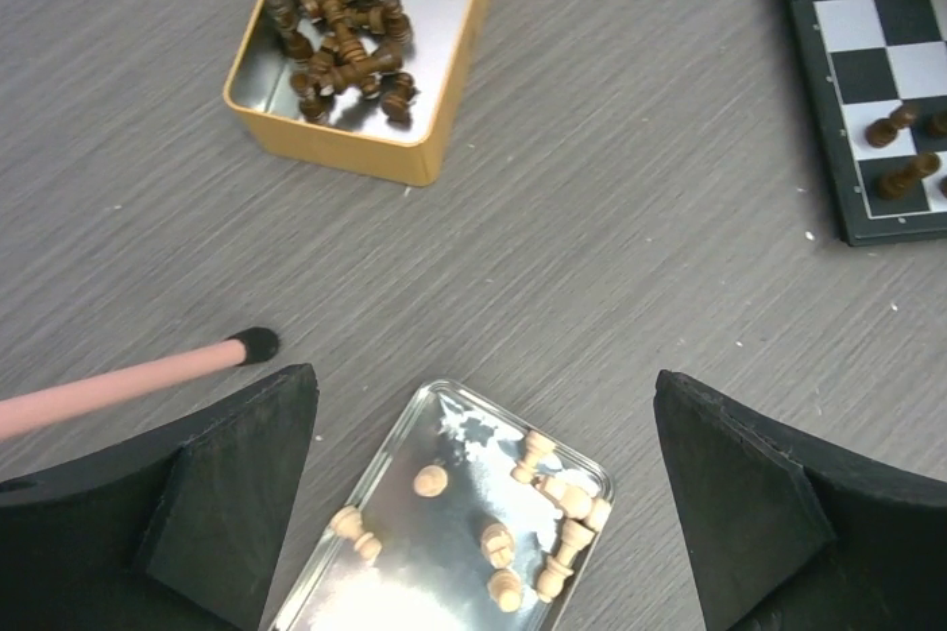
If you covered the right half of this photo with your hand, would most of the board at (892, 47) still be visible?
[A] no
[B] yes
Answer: A
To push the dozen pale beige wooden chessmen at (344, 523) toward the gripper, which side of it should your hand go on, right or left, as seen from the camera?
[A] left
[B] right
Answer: A
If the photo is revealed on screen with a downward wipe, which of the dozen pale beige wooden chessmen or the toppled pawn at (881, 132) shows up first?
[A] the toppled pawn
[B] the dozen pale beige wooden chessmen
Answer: A
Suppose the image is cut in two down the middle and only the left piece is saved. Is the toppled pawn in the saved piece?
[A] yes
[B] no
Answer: B
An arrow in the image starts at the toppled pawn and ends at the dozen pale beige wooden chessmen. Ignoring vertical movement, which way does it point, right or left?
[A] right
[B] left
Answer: B
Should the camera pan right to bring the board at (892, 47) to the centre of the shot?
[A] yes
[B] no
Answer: A
